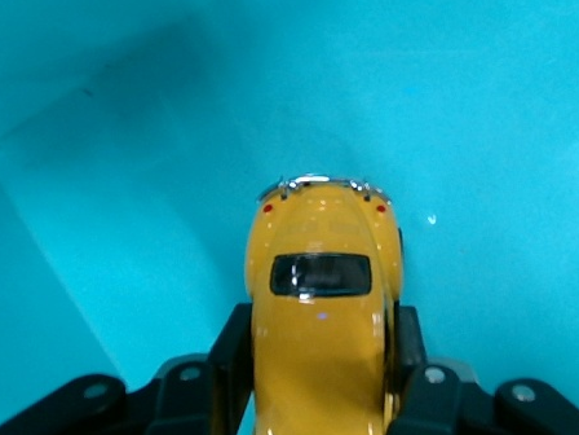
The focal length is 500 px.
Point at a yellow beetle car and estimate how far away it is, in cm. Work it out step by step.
Position in the image: (325, 240)
Endpoints: (252, 317), (393, 317)
Span in pixels = 393 − 252 = 141 px
Actual span ≈ 3.9 cm
Distance from the camera = focal length × actual span ÷ span in pixels = 500 × 3.9 ÷ 141 = 13.8 cm
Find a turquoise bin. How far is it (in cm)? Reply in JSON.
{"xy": [515, 33], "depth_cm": 17.4}
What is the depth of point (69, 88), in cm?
19.2
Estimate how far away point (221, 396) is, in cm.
11.9
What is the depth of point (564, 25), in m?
0.172
